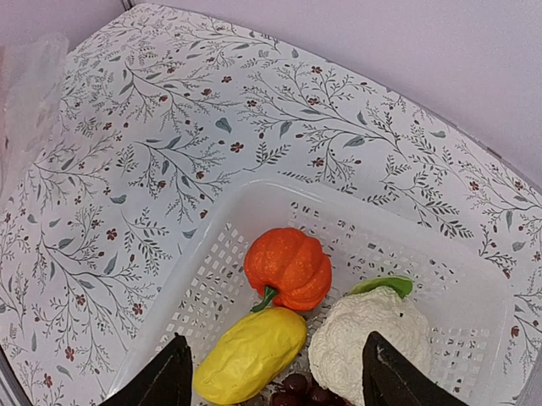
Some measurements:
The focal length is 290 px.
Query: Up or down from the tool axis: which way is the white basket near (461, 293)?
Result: For pointing at the white basket near (461, 293), the required vertical shift in the end effector's frame is down.
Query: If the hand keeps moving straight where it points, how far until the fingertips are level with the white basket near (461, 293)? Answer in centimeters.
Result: Estimated 8.6 cm.
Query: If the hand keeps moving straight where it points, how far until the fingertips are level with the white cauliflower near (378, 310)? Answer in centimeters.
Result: Estimated 8.8 cm.
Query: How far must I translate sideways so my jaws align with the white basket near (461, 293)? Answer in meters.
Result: That's 0.162 m to the right.
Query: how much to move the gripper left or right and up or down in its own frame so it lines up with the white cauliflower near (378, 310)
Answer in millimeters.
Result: The gripper should go 84 mm to the right and 79 mm down.
